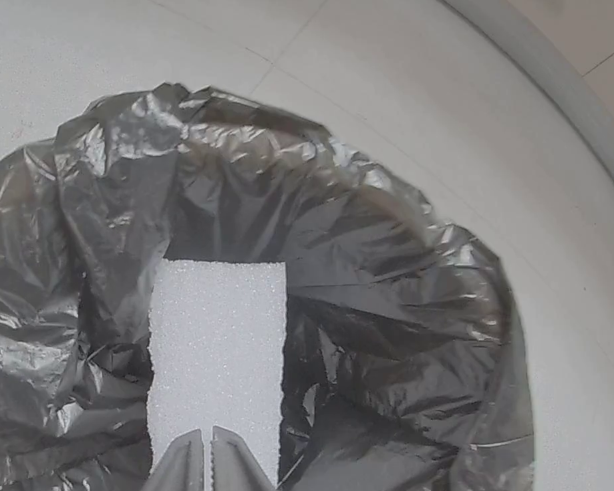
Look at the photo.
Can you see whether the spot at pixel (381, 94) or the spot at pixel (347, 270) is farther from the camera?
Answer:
spot at pixel (381, 94)
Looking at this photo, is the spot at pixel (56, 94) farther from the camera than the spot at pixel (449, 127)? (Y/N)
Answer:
N
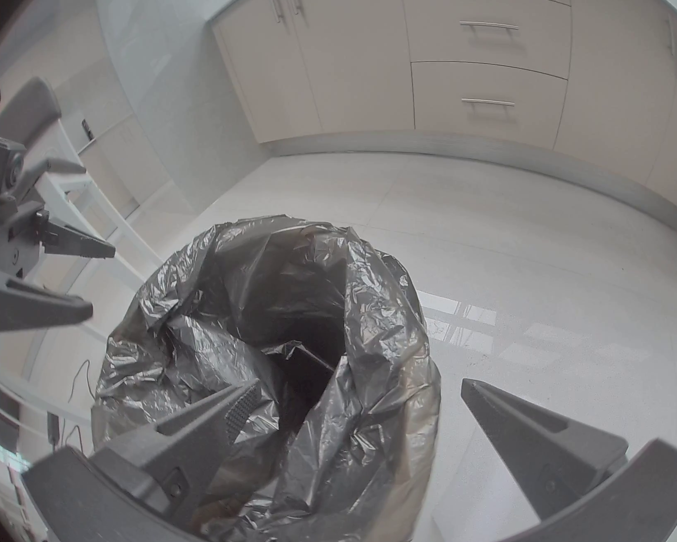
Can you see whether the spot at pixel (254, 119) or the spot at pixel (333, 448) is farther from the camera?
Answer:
spot at pixel (254, 119)
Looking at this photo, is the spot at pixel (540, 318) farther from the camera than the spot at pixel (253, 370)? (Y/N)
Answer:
Y
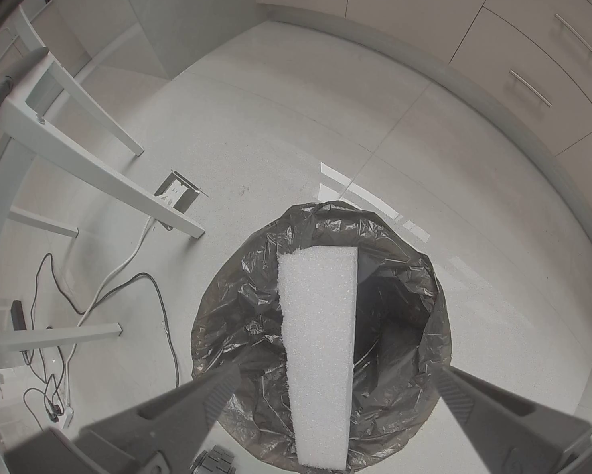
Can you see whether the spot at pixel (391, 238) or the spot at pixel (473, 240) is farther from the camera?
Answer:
spot at pixel (473, 240)
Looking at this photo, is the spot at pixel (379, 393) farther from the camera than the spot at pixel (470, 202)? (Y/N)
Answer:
N
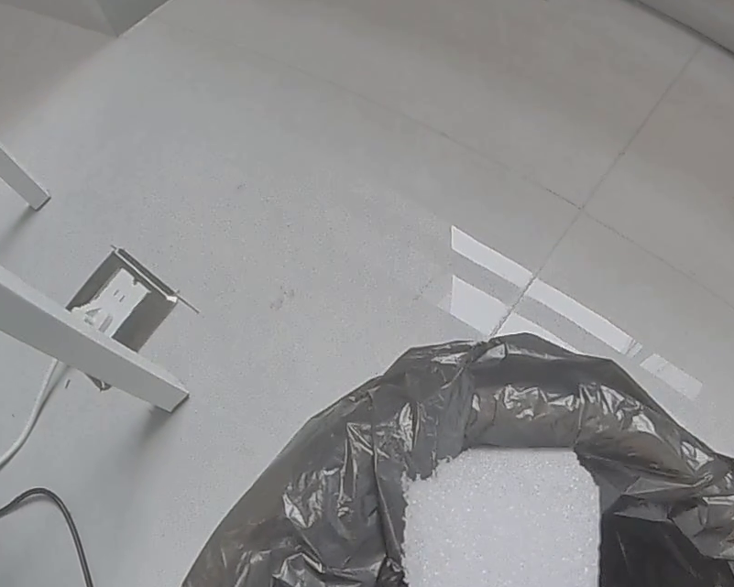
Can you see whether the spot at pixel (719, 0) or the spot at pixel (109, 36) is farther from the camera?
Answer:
spot at pixel (109, 36)
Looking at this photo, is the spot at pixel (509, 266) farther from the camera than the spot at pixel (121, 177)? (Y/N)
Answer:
N
